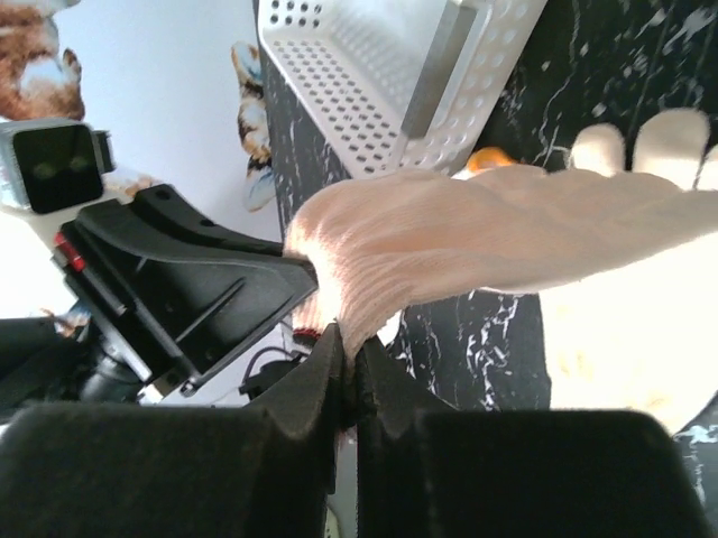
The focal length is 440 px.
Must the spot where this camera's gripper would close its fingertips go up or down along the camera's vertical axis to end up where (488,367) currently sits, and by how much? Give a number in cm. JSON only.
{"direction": "down", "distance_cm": 6.0}

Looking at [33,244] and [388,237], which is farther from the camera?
[33,244]

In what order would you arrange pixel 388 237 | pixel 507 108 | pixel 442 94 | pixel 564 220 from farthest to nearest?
pixel 507 108, pixel 442 94, pixel 564 220, pixel 388 237

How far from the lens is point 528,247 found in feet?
0.50

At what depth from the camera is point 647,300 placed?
246 mm

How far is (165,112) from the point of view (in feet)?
2.38

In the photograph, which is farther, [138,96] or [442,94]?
[138,96]

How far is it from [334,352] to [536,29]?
26.9 cm

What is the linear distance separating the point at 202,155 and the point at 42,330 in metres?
0.58

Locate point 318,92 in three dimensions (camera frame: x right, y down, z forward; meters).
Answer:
(-0.039, -0.170, 0.412)

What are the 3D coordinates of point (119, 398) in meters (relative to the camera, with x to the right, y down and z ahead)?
(-0.147, 0.076, 0.267)

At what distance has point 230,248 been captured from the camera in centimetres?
20.2

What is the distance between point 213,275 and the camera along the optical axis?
0.20 meters

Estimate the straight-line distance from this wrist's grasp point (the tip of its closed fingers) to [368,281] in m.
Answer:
0.03

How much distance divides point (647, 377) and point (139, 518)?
0.29m

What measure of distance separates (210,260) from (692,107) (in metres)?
0.24

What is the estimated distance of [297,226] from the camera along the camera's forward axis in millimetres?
166

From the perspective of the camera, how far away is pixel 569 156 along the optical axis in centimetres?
27.3

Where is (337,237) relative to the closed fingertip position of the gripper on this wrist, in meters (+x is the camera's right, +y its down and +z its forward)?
(-0.005, -0.032, -0.002)

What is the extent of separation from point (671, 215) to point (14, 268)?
0.81 meters

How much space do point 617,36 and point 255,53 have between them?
2.255ft

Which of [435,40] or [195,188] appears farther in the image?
[195,188]

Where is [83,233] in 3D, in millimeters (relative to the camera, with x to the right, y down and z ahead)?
(-129, -19, 204)

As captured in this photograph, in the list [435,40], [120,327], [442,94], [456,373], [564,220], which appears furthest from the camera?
[456,373]

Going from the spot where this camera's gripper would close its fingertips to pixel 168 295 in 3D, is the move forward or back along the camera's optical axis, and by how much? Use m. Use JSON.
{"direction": "forward", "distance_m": 0.062}

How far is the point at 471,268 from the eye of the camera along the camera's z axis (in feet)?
0.46

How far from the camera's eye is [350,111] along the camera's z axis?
39.2 cm
